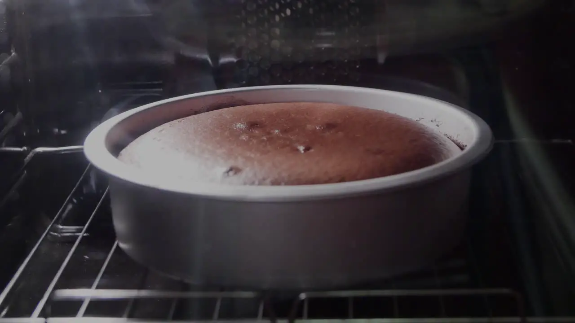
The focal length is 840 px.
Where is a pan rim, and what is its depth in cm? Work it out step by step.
Location: (291, 191)
Endpoints: (92, 163), (492, 145)
Apparent size = √((492 − 92)² + (163 − 145)²) = 400 px
Real size ≈ 21.8 cm
Distance from the camera = focal length × real size ÷ apparent size = 840 × 21.8 ÷ 400 = 45.8 cm
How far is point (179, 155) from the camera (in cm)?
52.2
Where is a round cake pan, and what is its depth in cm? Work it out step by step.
Location: (289, 211)
Endpoints: (113, 208), (467, 197)
Apparent size = √((467 − 113)² + (208 − 197)²) = 354 px
Real size ≈ 19.5 cm
Distance from the camera = focal length × real size ÷ apparent size = 840 × 19.5 ÷ 354 = 46.3 cm
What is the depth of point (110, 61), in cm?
68.7
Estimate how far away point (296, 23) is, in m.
0.643
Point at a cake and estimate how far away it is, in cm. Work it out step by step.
Location: (288, 146)
Endpoints: (120, 153), (453, 143)
Apparent size = √((453 − 120)² + (153 − 143)²) = 333 px
Real size ≈ 21.2 cm
Distance from the camera = focal length × real size ÷ apparent size = 840 × 21.2 ÷ 333 = 53.5 cm
